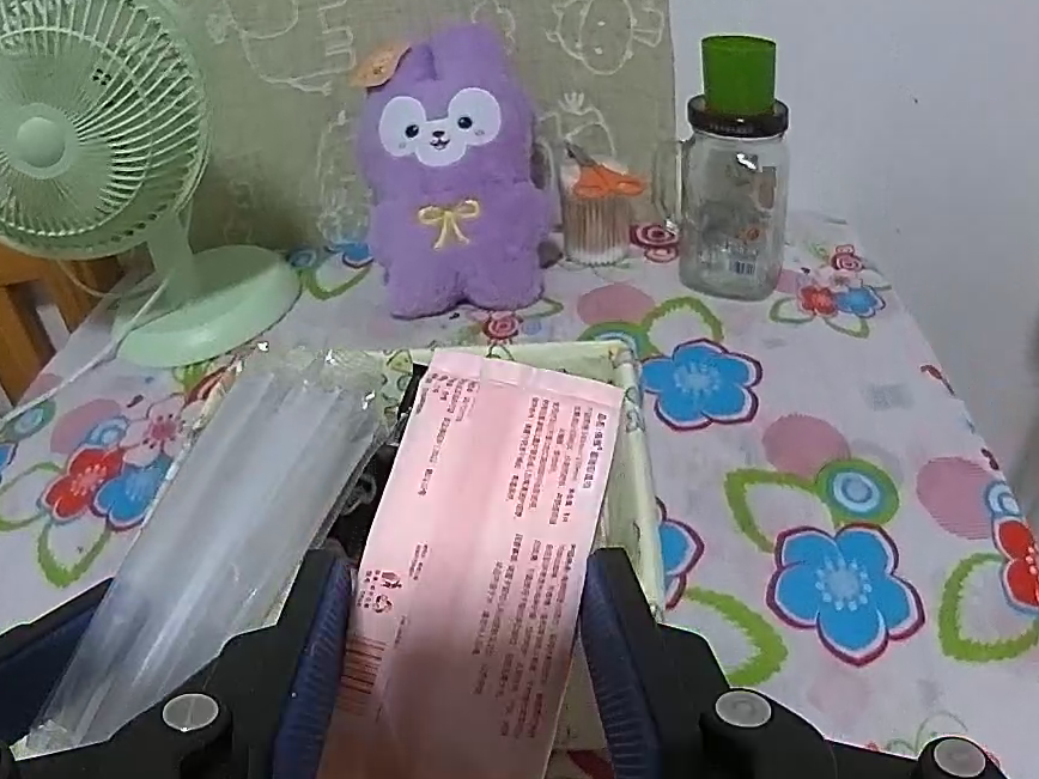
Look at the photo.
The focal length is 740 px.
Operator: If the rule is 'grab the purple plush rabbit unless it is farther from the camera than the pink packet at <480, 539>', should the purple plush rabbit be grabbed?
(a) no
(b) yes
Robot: (a)
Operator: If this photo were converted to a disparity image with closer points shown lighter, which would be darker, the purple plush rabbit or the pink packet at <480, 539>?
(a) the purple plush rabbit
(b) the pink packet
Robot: (a)
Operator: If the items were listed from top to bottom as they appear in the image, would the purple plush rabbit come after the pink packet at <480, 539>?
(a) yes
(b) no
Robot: (b)
